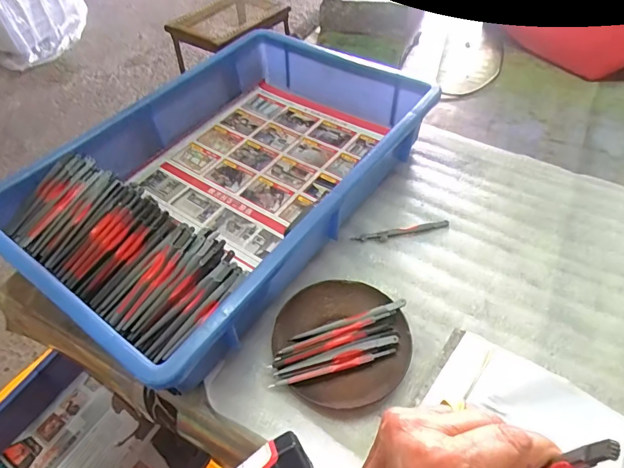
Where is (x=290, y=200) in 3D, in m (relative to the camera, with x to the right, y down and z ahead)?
(-0.025, -0.038, 0.480)

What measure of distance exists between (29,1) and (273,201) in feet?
6.24

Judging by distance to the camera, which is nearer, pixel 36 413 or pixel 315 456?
pixel 315 456

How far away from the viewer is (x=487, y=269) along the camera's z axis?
41.7cm

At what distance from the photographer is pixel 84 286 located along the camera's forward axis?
0.37 meters

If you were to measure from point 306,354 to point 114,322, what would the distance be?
0.540 feet

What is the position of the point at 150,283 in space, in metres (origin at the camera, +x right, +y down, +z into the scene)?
(-0.140, 0.043, 0.365)

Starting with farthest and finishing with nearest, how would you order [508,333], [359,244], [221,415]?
[359,244] → [508,333] → [221,415]

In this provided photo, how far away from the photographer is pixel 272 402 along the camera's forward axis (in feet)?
1.08

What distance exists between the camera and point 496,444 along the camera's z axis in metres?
0.19

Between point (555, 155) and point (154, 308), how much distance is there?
0.49 meters

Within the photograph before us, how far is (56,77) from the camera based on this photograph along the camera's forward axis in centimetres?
156.8

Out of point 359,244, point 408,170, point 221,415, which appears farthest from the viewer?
point 408,170

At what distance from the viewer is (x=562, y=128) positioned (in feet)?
1.81

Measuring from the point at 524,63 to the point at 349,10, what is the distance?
0.29 meters

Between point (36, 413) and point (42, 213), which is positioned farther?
point (36, 413)

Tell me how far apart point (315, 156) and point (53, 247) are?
0.30 m

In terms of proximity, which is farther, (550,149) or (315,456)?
(550,149)

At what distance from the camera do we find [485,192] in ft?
1.58

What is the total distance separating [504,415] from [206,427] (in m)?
0.22

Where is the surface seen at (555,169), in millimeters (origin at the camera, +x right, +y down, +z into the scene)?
(283, -75, 496)

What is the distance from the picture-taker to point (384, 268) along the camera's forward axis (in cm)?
41.9

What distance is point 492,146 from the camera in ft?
1.73
